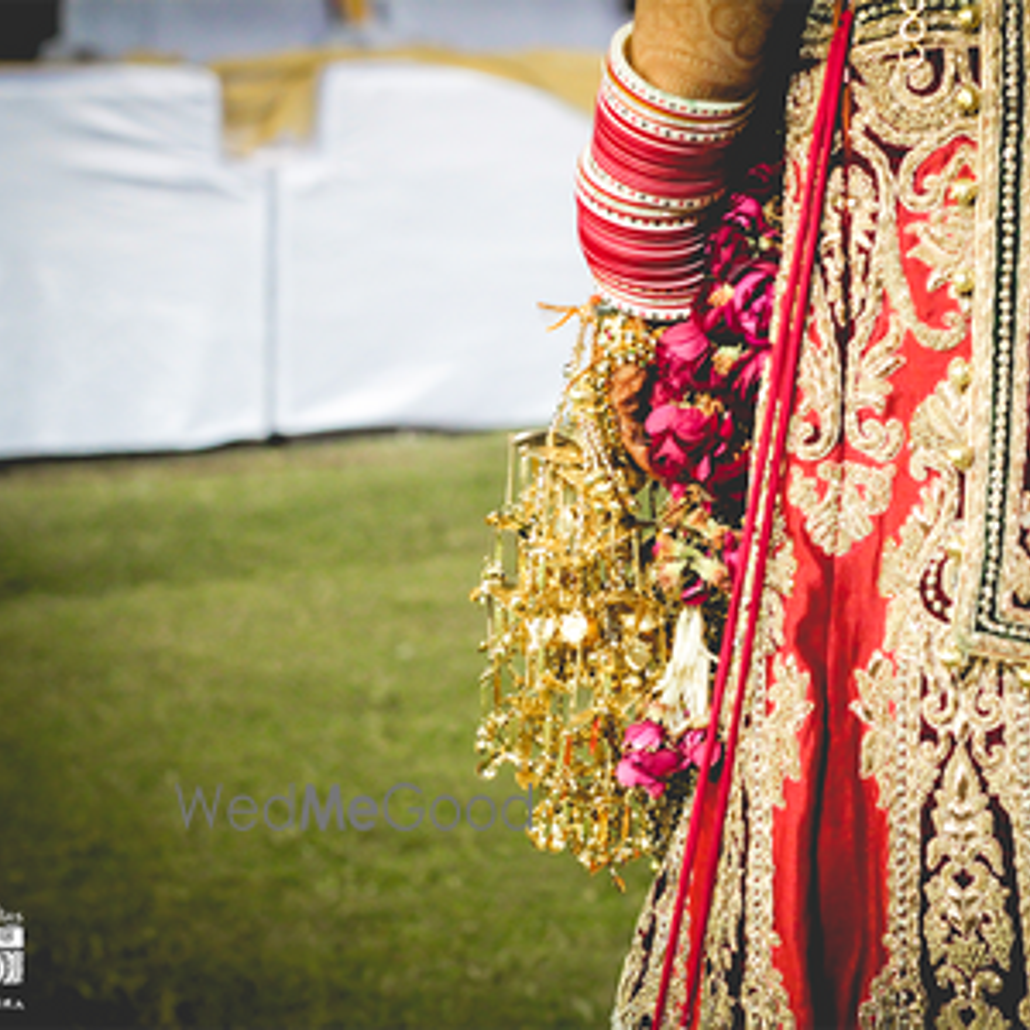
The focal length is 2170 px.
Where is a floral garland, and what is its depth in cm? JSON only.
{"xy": [702, 475], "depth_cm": 100.9}
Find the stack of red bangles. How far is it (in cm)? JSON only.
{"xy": [650, 190], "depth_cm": 96.0}
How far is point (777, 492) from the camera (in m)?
0.956
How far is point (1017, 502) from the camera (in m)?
0.913
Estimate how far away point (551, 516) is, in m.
1.048
